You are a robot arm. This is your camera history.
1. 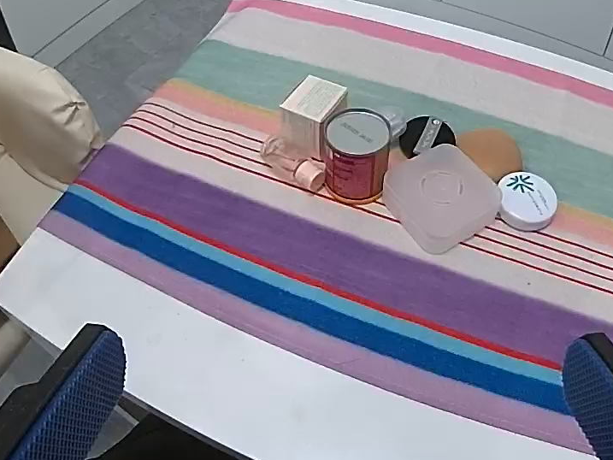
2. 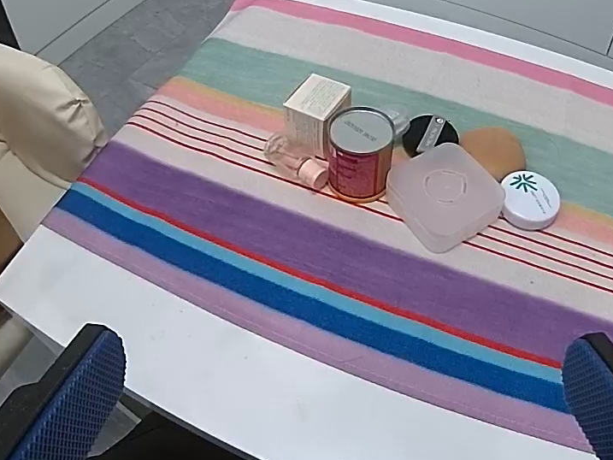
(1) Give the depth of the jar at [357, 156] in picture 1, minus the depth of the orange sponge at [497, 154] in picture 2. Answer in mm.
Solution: -62mm
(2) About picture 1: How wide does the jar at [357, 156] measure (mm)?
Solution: 54mm
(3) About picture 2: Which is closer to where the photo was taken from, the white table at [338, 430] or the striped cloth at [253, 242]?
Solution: the white table
